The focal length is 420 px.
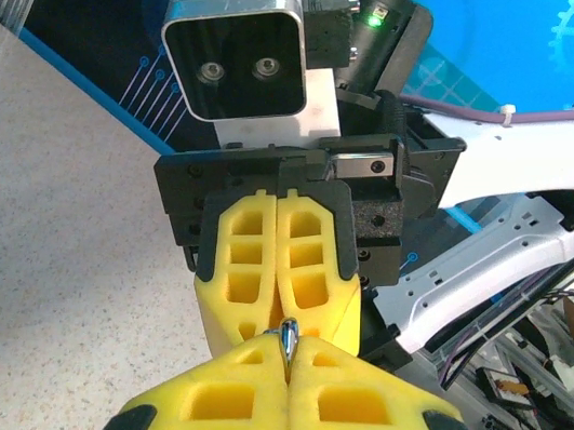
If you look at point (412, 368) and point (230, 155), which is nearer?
point (230, 155)

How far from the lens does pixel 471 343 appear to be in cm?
74.8

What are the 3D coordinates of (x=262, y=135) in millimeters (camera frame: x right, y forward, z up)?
(-11, 179, 34)

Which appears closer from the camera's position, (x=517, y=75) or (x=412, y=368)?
(x=517, y=75)

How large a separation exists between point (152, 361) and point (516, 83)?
2.065 ft

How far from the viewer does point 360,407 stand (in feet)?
0.239

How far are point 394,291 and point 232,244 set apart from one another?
1.108ft

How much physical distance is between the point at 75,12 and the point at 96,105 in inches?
7.54

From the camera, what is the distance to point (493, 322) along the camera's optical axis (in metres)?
0.725

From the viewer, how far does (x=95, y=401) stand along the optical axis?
1.123 ft

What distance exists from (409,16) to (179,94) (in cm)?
60.7

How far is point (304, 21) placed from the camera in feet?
0.435

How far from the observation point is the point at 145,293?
466 mm

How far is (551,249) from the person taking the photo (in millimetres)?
387

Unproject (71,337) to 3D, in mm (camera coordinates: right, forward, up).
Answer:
(-191, 371, -109)

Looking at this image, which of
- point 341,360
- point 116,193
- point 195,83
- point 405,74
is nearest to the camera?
point 341,360

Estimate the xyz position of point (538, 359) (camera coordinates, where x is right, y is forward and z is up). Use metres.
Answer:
(0.714, 1.195, -0.409)

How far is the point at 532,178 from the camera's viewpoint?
323mm

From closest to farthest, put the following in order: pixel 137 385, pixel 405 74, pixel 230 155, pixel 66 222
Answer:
pixel 230 155
pixel 405 74
pixel 137 385
pixel 66 222

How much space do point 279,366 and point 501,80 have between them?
69.0 centimetres

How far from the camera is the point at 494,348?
106.4cm

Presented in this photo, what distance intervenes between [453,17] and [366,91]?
49.6cm

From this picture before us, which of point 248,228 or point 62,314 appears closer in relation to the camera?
point 248,228
